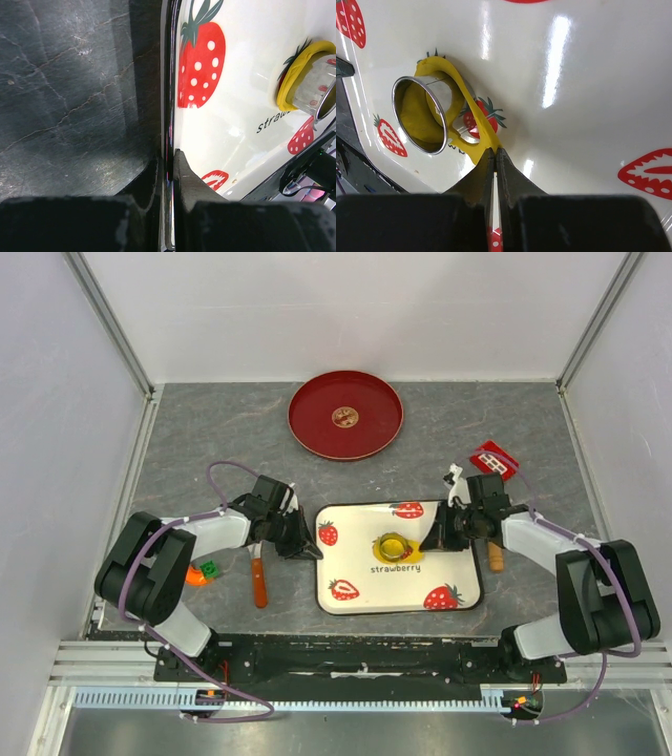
[request] Is pixel (374, 143) further away from the camera than pixel (653, 38)?
[reply] yes
[request] Is pixel (591, 88) further away from the camera than the thin yellow dough sheet at (483, 133)?
[reply] no
[request] Give the depth of pixel (638, 103) relative to the camera.
[reply] Around 112 millimetres.
[request] I'd like the distance from the camera to pixel (555, 31).
[reply] It's 121 millimetres away.
